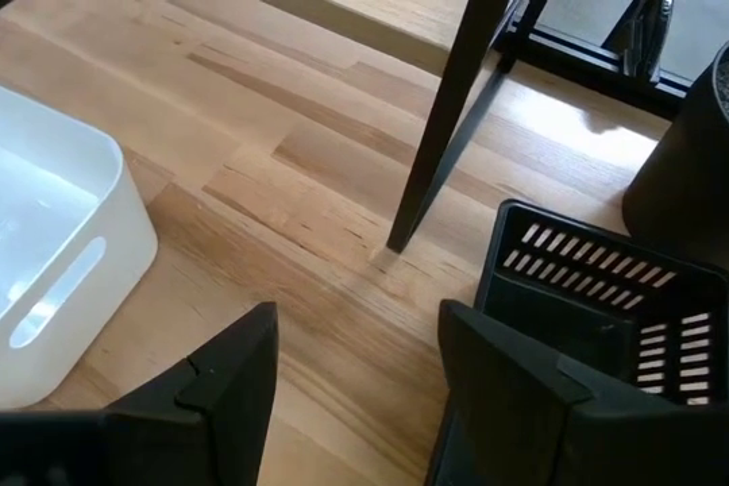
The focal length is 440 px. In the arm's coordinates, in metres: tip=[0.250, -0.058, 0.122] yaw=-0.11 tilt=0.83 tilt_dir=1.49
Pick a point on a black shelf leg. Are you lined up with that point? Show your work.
Black shelf leg: at (448, 135)
Going straight down, the gripper lands at: (355, 399)
Error right in the image ≈ 0.036 m
Error up in the image ≈ 0.083 m
Image right, in the arm's axes = (cos(yaw), sin(yaw)) = (cos(-0.11), sin(-0.11)) = (0.994, -0.110)
Image up, in the arm's axes = (-sin(yaw), cos(yaw)) = (0.110, 0.994)
Move = error right × image right + error up × image up = 0.036 × (0.994, -0.110) + 0.083 × (0.110, 0.994) = (0.045, 0.079) m
New position = tip + move = (0.250, -0.058) + (0.045, 0.079) = (0.295, 0.021) m
Distance to move = √(0.045² + 0.079²) = 0.091 m
Lined up (within 0.02 m)? 0.091 ≥ 0.02, so no
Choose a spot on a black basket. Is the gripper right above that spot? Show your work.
Black basket: at (612, 311)
Going straight down, the gripper lands at: (355, 399)
Error right in the image ≈ 0.151 m
Error up in the image ≈ 0.048 m
Image right, in the arm's axes = (cos(yaw), sin(yaw)) = (cos(-0.11), sin(-0.11)) = (0.994, -0.110)
Image up, in the arm's axes = (-sin(yaw), cos(yaw)) = (0.110, 0.994)
Move = error right × image right + error up × image up = 0.151 × (0.994, -0.110) + 0.048 × (0.110, 0.994) = (0.155, 0.031) m
New position = tip + move = (0.250, -0.058) + (0.155, 0.031) = (0.405, -0.027) m
Distance to move = √(0.155² + 0.031²) = 0.158 m
Lined up (within 0.02 m)? 0.158 ≥ 0.02, so no
